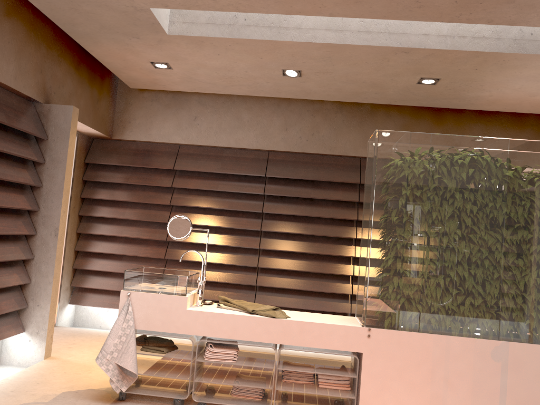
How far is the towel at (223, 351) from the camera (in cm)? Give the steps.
Opposite edges: (204, 350), (238, 353)
Physical size ≈ 21.3 cm
Size in the image = √((238 - 204)² + (353 - 350)²) = 34 px
Focal length ≈ 470 px
Distance = focal length × physical size / size in the image = 470 × 21.3 / 34 = 294.4 cm
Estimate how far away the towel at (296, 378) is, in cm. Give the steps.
Opposite edges: (282, 376), (314, 379)
Physical size ≈ 21.2 cm
Size in the image = √((314 - 282)² + (379 - 376)²) = 32 px
Distance = focal length × physical size / size in the image = 470 × 21.2 / 32 = 311.4 cm
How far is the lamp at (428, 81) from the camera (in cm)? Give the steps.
Opposite edges: (418, 80), (438, 82)
Physical size ≈ 16.8 cm
Size in the image = √((438 - 418)² + (82 - 80)²) = 20 px
Distance = focal length × physical size / size in the image = 470 × 16.8 / 20 = 394.8 cm
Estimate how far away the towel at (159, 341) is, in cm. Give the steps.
Opposite edges: (144, 340), (174, 343)
Physical size ≈ 19.6 cm
Size in the image = √((174 - 144)² + (343 - 340)²) = 30 px
Distance = focal length × physical size / size in the image = 470 × 19.6 / 30 = 307.1 cm
